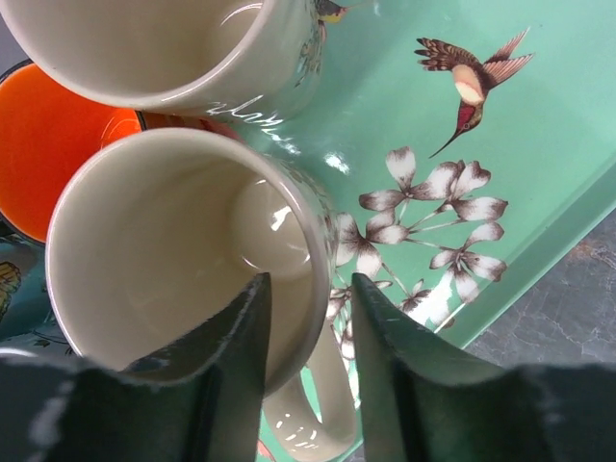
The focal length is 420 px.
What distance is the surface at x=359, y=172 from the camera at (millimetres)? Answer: 251 mm.
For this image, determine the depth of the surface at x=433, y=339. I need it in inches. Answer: Around 3.5 in.
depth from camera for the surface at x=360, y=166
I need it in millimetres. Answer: 251 mm.
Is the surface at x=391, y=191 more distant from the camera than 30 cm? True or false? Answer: false
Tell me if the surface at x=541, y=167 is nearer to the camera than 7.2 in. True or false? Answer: false
